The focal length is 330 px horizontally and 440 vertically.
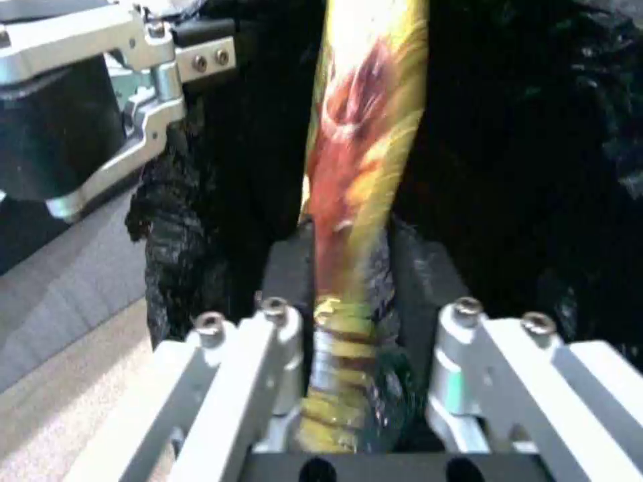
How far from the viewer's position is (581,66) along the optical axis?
0.15m

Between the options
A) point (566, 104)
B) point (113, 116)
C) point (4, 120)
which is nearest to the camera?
point (4, 120)

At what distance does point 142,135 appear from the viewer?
0.441 feet

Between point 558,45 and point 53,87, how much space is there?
8.03 inches

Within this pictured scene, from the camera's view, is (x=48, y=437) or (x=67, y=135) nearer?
(x=67, y=135)

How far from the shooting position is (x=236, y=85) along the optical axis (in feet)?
0.56

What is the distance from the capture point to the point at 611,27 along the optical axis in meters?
0.14

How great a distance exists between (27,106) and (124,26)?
0.04 meters

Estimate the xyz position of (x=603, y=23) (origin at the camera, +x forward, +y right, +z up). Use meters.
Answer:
(0.141, 0.122, 0.071)

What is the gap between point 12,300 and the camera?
0.58 metres

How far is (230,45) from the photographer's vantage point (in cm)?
15.6

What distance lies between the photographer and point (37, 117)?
0.334 ft

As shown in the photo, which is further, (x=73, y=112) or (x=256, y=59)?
(x=256, y=59)

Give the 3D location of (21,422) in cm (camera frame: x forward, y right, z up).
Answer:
(56.0, -51.8, -23.2)

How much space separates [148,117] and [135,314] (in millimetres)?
614

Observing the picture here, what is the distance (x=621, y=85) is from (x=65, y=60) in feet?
0.72

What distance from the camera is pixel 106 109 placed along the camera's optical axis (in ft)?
0.40

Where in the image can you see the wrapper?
[355,168]
